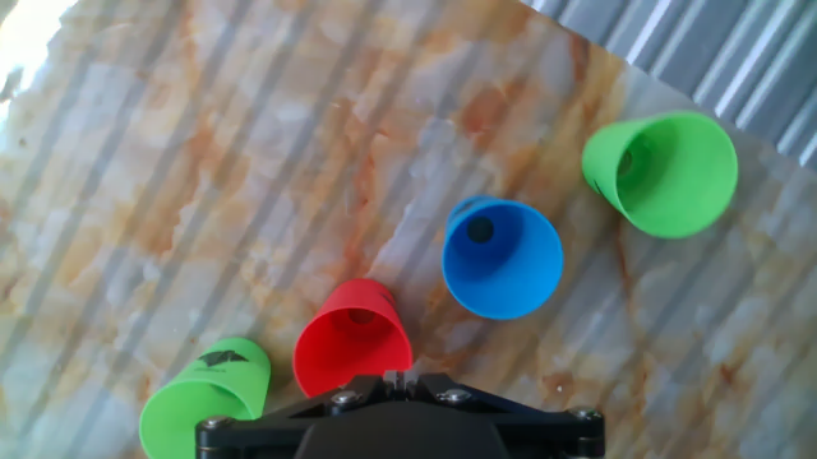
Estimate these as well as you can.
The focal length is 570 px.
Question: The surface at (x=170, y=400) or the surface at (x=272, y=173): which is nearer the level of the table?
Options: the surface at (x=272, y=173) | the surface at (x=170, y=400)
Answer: the surface at (x=272, y=173)

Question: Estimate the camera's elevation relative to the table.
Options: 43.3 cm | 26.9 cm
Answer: 43.3 cm

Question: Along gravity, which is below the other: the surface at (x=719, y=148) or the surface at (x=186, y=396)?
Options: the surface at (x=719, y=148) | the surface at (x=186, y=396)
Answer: the surface at (x=186, y=396)

